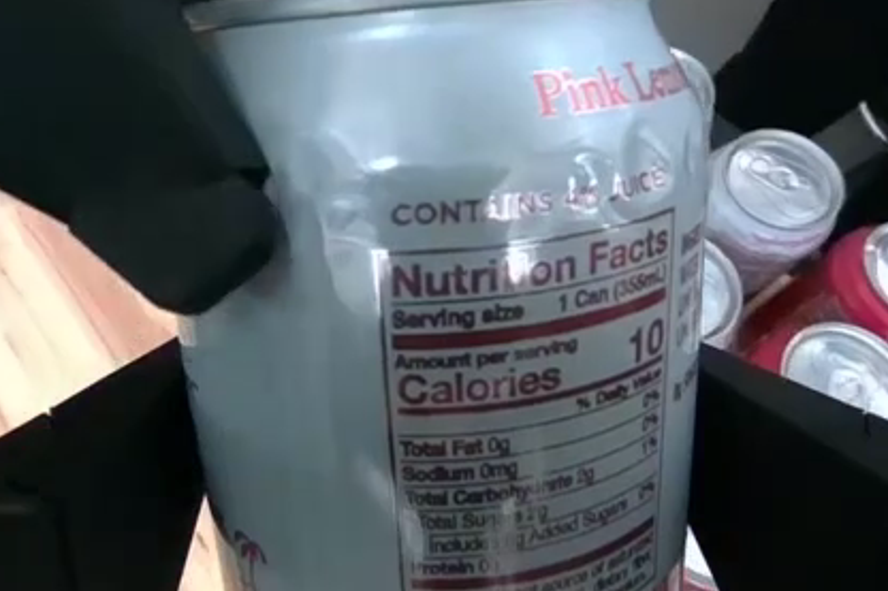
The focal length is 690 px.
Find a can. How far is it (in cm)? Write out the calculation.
Pixel: (778, 188)
Endpoints: (733, 142), (808, 255)
Size in the image = √((808 − 733)² + (255 − 142)²) = 136 px
Physical size ≈ 6.5 cm
Depth = focal length × physical size ÷ size in the image = 690 × 6.5 ÷ 136 = 33.0 cm
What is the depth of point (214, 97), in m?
0.068
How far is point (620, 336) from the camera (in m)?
0.073
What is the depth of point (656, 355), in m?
0.077
